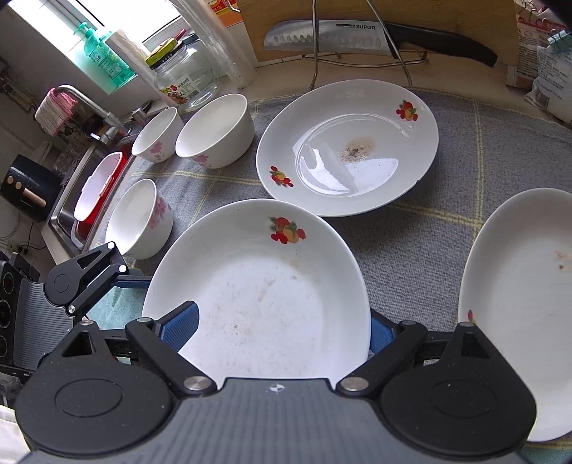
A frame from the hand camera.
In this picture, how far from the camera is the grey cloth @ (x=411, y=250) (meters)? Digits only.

0.192

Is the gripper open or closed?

The gripper is open, with its two black fingers spread apart.

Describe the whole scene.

White dishes, some with small red fruit or floral decorations, sit on a grey cloth on a kitchen counter. Small white bowls and a clear jar stand toward the upper left, next to a sink with a metal faucet. A teal pump bottle is near the window in the top left corner.

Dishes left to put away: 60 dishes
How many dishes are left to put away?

60 dishes

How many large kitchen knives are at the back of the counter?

There is one large kitchen knife.

